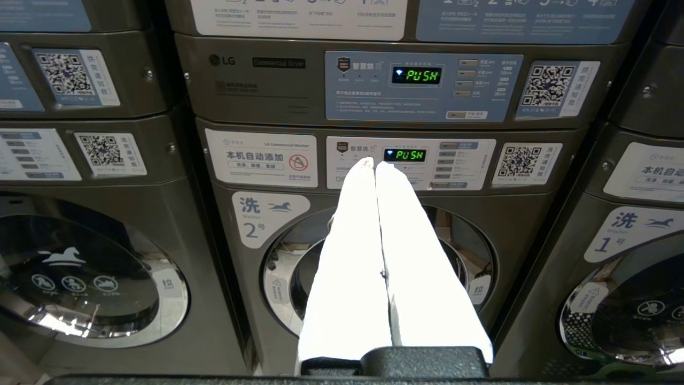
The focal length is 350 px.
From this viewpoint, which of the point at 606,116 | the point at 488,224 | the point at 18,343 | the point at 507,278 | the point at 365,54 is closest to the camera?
the point at 365,54

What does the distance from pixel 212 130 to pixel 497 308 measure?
79.1cm

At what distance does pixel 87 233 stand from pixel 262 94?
0.520m

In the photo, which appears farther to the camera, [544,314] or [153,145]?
[544,314]

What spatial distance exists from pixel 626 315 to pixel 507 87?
2.221 feet

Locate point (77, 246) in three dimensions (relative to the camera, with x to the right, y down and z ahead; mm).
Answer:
(-581, 110, 763)

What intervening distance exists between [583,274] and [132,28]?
94.3 cm

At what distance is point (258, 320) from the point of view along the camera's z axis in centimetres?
91.2

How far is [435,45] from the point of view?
1.559 ft

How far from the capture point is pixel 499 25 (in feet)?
1.516

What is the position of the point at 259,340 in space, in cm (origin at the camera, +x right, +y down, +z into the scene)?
(-22.9, 40.2, 97.6)

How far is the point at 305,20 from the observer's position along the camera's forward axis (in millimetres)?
460

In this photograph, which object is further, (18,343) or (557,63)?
(18,343)

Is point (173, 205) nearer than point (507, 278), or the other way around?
point (173, 205)

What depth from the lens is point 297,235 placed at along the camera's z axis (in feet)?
2.354

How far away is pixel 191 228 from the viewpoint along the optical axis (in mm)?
736

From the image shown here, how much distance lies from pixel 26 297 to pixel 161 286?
1.215 ft

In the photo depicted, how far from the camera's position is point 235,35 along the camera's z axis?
47.5 cm

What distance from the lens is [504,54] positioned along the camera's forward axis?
0.484m

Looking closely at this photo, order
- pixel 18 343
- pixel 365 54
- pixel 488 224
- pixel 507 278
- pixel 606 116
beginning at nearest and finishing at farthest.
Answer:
pixel 365 54 < pixel 606 116 < pixel 488 224 < pixel 507 278 < pixel 18 343

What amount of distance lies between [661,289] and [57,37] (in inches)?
47.46

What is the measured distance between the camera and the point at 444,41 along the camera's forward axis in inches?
18.62

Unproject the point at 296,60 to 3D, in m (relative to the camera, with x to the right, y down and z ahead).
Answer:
(-0.064, -0.191, 0.491)
